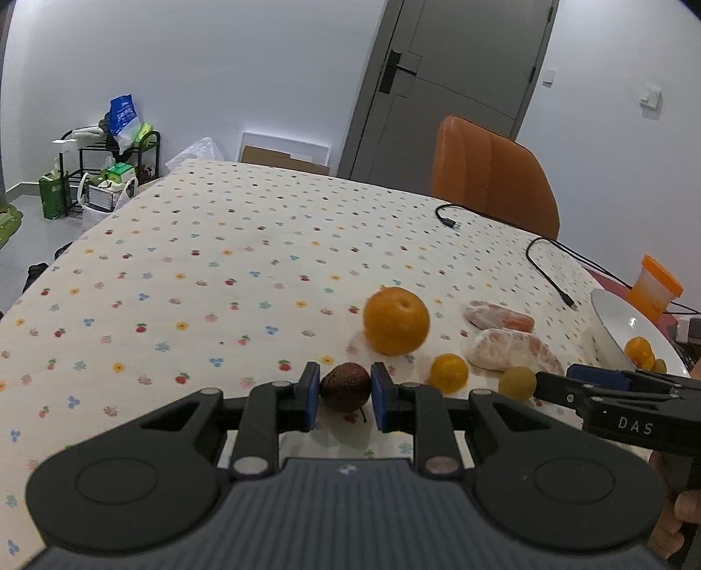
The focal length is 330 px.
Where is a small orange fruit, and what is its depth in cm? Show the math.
Position in the image: (395, 317)
Edge pixels: (396, 286), (396, 355)
Span in the image = 355 - 286 = 69 px
Physical span ≈ 4.2 cm
Depth = focal length · physical span / span in the image = 330 · 4.2 / 69 = 20.1 cm
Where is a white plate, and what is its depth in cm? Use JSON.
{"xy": [621, 321], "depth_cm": 32.1}
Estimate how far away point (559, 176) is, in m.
1.17
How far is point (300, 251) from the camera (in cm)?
27.8
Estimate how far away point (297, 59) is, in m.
1.26
